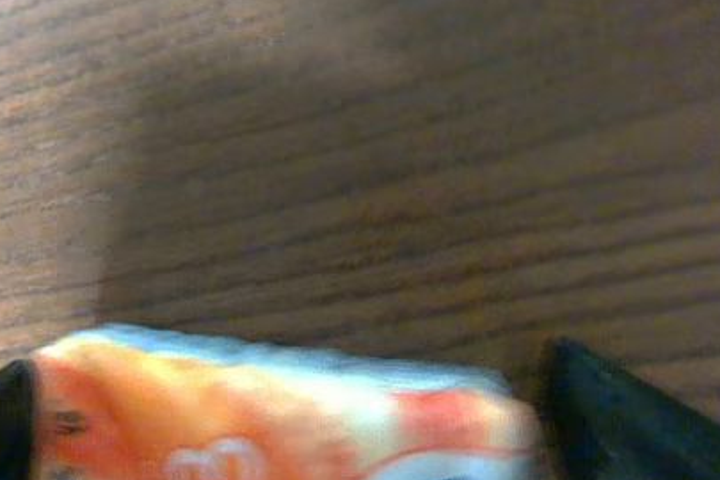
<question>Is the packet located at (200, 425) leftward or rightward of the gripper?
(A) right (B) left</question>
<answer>(B) left</answer>
